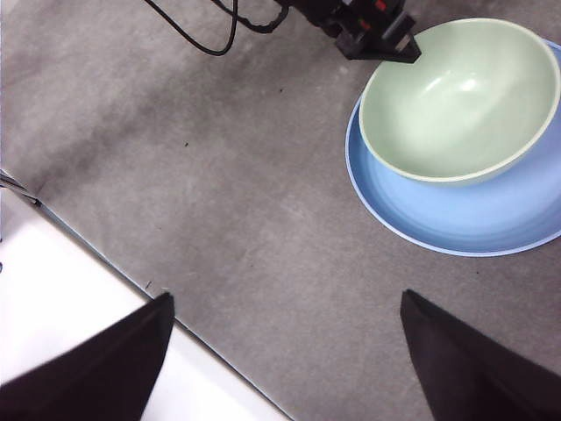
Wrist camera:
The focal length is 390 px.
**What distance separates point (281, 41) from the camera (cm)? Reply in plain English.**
Point (281, 41) sits 45.4 centimeters from the camera.

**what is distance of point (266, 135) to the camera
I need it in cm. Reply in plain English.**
In this image, the depth of point (266, 135) is roughly 41.9 centimeters.

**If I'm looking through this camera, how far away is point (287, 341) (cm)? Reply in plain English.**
Point (287, 341) sits 34.2 centimeters from the camera.

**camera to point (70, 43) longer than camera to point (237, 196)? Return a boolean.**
True

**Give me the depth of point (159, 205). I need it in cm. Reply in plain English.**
Point (159, 205) sits 43.7 centimeters from the camera.

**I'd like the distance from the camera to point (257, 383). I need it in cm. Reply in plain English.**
Point (257, 383) appears at a camera distance of 33.9 centimeters.

